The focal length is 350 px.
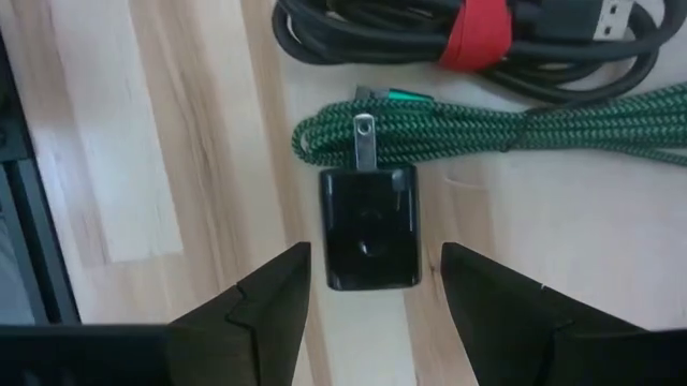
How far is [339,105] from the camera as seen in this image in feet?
0.41

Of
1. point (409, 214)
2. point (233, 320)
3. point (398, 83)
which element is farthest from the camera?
point (398, 83)

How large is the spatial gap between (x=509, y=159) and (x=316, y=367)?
0.381ft

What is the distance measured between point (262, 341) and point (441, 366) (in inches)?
4.28

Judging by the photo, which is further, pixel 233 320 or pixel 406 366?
pixel 406 366

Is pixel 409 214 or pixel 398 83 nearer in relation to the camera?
pixel 409 214

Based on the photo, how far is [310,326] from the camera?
146mm

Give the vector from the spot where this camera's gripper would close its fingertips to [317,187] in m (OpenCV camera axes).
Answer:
(-0.022, -0.022, 0.030)

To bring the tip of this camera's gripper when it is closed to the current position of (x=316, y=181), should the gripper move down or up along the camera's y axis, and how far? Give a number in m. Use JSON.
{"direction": "up", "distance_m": 0.024}

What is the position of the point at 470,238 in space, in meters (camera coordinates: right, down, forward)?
(0.050, 0.017, 0.138)

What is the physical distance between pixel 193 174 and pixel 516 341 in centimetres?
12.5

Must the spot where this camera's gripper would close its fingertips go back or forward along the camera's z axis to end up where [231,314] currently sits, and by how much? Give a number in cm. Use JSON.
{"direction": "back", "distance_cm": 4.7}

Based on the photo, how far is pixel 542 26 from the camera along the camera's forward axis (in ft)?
0.35

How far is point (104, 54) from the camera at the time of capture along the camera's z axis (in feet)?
0.45

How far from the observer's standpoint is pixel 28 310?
0.500 ft

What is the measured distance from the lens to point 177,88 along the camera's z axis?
137mm

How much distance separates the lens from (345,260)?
0.11 meters

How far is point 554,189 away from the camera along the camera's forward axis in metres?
0.13

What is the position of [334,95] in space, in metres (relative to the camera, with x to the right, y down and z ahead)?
(-0.004, -0.038, 0.134)

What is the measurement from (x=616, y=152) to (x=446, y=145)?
0.219ft

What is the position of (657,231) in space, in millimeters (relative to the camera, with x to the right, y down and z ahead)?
(121, 14, 134)

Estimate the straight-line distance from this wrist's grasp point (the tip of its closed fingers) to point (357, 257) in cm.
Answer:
0.7

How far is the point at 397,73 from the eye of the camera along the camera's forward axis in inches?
5.19

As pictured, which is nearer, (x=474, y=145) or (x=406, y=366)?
(x=474, y=145)

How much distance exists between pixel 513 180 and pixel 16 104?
200mm

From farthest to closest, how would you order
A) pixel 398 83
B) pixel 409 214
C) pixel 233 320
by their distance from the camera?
pixel 398 83 → pixel 409 214 → pixel 233 320
